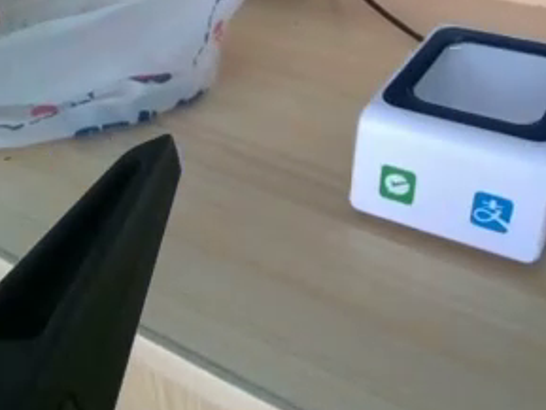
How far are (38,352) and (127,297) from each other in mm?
23

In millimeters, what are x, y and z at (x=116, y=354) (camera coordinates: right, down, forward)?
(-22, 22, 95)

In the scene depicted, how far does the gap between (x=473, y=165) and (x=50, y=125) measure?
0.238 m

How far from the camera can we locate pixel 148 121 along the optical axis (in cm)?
39.2

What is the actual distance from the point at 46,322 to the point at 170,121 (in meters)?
0.307

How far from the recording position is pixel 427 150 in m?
0.265

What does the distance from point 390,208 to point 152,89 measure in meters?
0.179

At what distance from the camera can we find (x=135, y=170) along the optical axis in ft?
0.360

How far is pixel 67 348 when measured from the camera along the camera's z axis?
79 millimetres

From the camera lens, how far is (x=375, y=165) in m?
0.283

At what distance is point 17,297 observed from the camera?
0.086 metres

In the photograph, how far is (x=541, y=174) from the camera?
0.795 ft

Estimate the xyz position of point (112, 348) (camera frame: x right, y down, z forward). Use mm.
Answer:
(-22, 20, 93)

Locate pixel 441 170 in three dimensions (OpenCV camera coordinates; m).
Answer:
(0.075, -0.015, 0.265)

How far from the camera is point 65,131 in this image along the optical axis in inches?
14.72

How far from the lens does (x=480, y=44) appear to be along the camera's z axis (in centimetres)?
31.2
